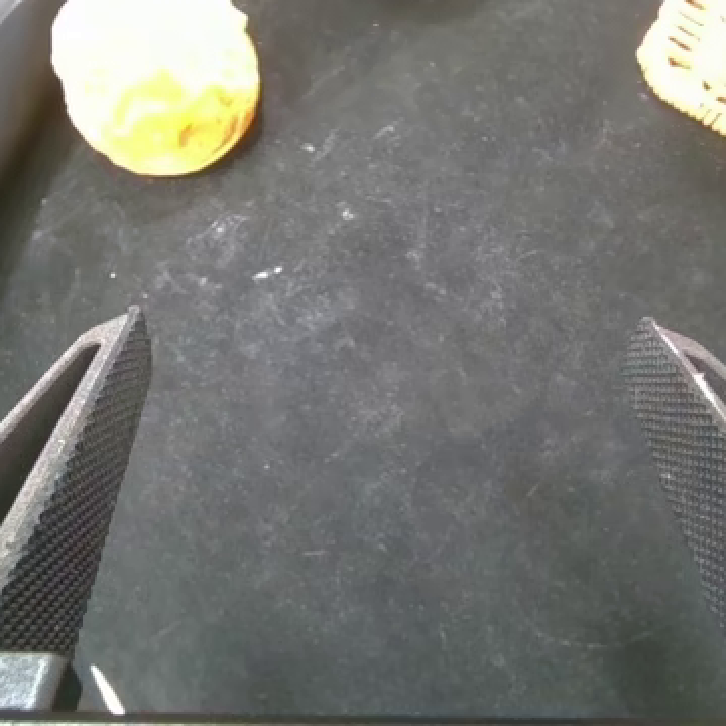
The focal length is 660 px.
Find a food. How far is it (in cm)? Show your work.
Pixel: (152, 57)
Edges: (65, 88), (259, 88)
Apparent span = 259 - 65 = 194 px
True span: about 7.1 cm
Depth = focal length * true span / apparent span = 660 * 7.1 / 194 = 24.2 cm
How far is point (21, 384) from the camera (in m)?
0.248
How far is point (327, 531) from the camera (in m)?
0.203
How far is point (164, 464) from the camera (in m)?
0.223
